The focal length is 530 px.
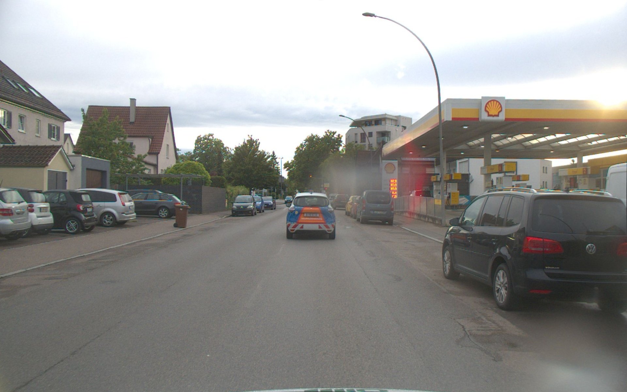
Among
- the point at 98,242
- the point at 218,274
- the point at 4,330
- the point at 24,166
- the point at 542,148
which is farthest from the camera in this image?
the point at 542,148

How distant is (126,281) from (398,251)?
7.44 metres

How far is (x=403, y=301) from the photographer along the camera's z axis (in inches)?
306

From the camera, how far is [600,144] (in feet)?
135

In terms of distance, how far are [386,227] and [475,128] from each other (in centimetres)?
942

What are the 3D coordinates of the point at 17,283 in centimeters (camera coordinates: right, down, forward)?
(-560, 161, 979)

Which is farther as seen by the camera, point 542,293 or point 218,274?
point 218,274

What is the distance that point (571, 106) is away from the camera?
89.0 ft

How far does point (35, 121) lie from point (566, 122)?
37.0 meters

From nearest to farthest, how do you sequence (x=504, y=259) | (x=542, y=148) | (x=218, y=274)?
(x=504, y=259)
(x=218, y=274)
(x=542, y=148)

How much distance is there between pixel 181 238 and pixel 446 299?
13.9m

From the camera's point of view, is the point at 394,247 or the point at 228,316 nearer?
the point at 228,316

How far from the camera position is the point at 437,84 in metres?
26.1

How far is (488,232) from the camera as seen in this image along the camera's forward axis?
8095 millimetres

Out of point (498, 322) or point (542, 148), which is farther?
point (542, 148)

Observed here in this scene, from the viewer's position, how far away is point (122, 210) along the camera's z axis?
23008 millimetres

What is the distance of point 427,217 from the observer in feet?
100

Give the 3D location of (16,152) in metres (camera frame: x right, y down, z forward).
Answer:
(-15.91, -2.03, 27.74)

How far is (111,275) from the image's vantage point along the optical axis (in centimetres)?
1046

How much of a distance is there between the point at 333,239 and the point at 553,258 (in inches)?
453

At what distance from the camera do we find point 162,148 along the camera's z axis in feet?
185

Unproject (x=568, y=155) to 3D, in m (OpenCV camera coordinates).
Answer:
(23.94, -3.38, 50.58)

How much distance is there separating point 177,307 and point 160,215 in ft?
81.2
